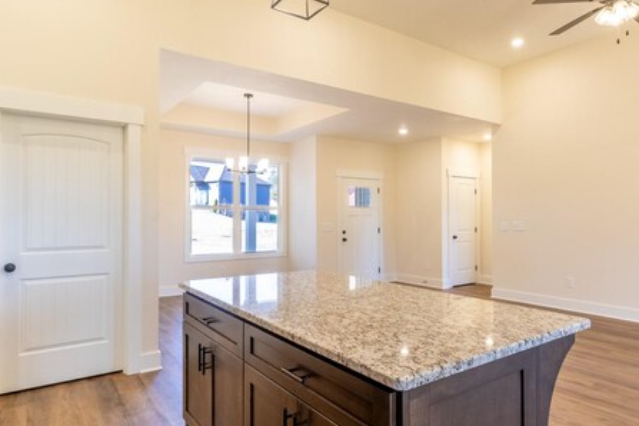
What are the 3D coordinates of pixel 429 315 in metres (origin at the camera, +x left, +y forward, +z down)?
(-0.42, 1.56, 0.39)

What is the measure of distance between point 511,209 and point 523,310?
15.9ft

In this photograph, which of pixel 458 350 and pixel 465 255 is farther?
pixel 465 255

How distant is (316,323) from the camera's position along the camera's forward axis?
1432 millimetres

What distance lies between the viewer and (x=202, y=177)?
287 inches

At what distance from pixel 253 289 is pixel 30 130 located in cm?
227

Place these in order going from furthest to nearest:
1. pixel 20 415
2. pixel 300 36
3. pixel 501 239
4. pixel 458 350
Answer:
pixel 501 239, pixel 300 36, pixel 20 415, pixel 458 350

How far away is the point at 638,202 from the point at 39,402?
6.00 meters

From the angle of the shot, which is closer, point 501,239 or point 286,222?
point 501,239

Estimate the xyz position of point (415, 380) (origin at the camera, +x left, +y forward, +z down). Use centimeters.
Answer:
(-23, 95, 39)

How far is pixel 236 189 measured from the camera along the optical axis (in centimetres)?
752

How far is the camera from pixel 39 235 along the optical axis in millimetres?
3187

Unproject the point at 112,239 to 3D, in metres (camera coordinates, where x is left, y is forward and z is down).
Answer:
(1.63, 3.43, 0.21)

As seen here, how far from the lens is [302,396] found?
1306mm

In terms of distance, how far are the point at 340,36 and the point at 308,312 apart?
3.71 meters

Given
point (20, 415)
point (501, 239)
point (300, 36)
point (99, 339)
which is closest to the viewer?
point (20, 415)

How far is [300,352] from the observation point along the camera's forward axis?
4.35ft

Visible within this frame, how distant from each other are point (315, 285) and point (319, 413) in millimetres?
1024

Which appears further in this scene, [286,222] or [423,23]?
[286,222]

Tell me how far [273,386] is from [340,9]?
4068 millimetres

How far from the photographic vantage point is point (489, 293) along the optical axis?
6.60 meters

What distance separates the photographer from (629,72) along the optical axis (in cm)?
470

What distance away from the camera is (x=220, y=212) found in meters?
7.40
